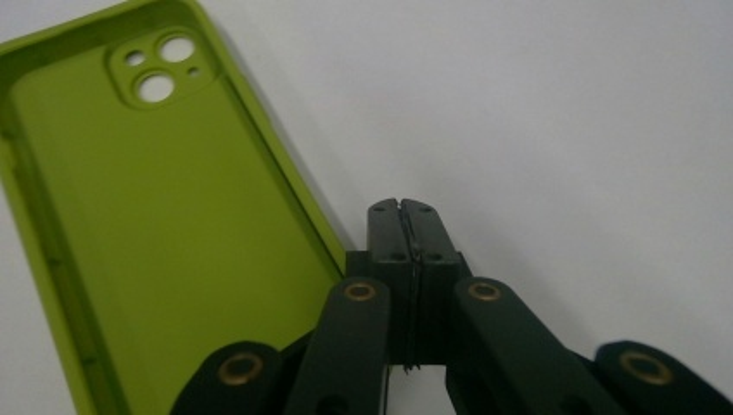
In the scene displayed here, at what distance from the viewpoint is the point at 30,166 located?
0.11 metres

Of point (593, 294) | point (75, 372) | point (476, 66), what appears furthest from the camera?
point (476, 66)

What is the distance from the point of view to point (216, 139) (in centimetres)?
12.3

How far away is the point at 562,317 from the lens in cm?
11.8

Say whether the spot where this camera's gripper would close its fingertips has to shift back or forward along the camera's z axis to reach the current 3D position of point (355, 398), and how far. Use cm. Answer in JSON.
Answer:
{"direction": "back", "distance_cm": 6.9}

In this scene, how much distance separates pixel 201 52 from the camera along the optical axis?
0.14 meters

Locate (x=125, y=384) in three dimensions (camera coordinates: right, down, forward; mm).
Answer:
(-62, 46, 96)

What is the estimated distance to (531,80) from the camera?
0.486ft

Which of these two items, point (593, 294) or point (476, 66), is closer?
point (593, 294)

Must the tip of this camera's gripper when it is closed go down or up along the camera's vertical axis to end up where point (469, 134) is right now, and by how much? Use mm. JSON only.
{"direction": "up", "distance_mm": 33}

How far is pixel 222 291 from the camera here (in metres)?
0.10

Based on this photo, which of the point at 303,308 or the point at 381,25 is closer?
the point at 303,308

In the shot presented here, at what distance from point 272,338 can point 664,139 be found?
0.516 ft

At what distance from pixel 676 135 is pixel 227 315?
172 millimetres

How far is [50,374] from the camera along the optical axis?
10.5 cm

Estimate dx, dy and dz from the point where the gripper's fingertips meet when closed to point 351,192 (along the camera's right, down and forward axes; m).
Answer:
(-0.014, -0.011, 0.016)

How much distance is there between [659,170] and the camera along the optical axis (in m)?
0.14

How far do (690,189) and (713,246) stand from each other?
0.02 m

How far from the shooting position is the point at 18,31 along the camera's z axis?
14.3cm

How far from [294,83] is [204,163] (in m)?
0.05

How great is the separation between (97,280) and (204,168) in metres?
0.04

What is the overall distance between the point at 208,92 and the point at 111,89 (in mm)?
34

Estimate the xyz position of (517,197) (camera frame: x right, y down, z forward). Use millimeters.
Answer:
(53, -3, 131)

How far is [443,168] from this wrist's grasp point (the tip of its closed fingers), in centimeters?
3.4

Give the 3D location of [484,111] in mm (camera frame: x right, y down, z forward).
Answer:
(45, -36, 142)

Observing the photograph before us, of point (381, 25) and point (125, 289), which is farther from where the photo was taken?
point (381, 25)

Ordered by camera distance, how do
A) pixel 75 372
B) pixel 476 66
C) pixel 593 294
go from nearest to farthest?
pixel 75 372 → pixel 593 294 → pixel 476 66
